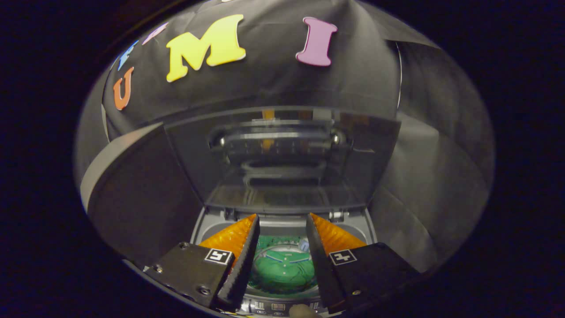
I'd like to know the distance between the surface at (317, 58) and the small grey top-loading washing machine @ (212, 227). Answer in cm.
roughly 67.3 cm
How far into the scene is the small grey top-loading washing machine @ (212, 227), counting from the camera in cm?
Its depth is about 23.1 cm.
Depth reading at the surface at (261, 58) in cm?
It's about 37.7 cm away.
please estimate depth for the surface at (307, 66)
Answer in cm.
The camera is 41.3 cm from the surface at (307, 66).
